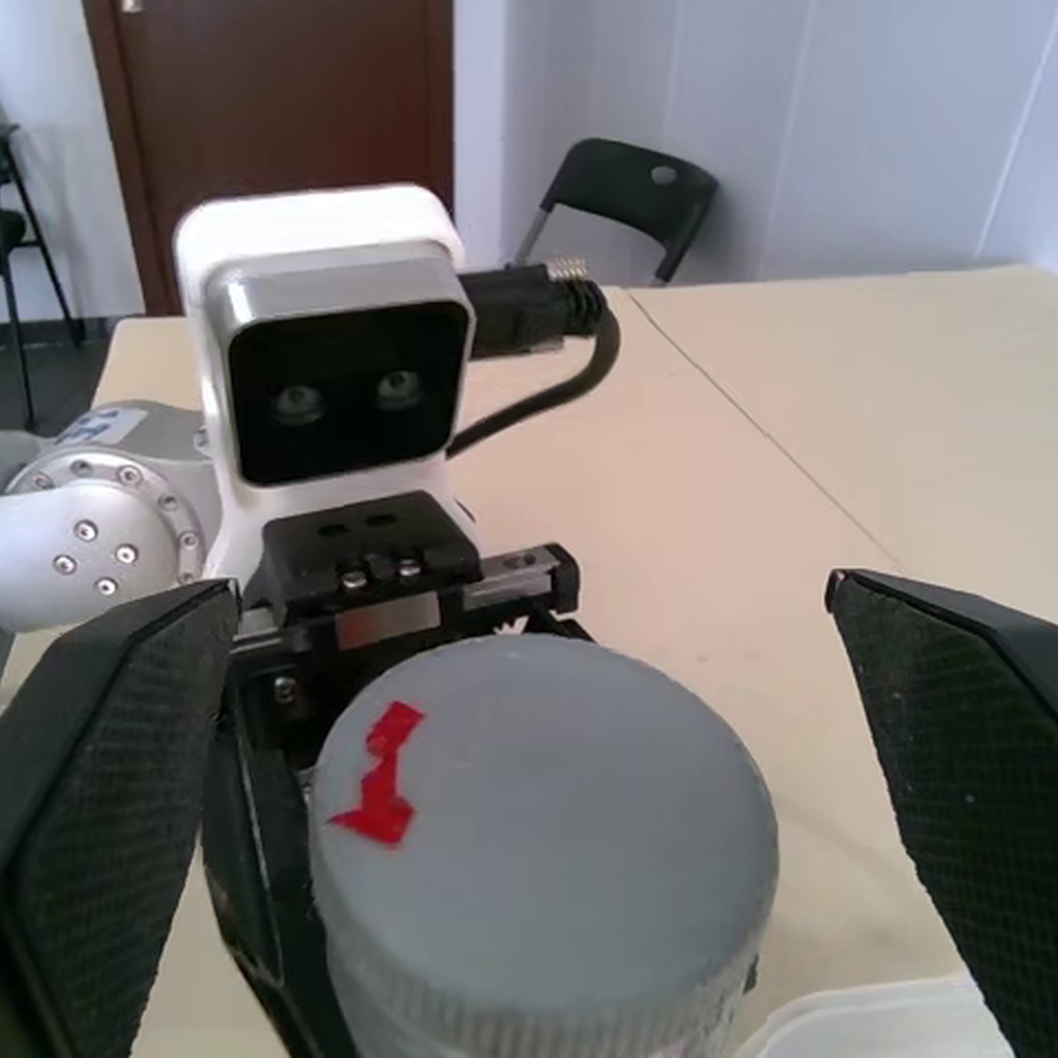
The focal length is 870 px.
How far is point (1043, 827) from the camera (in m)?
0.066
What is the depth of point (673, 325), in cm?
66.0
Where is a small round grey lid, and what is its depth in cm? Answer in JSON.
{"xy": [569, 898], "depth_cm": 7.7}
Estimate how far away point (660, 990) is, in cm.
7.1
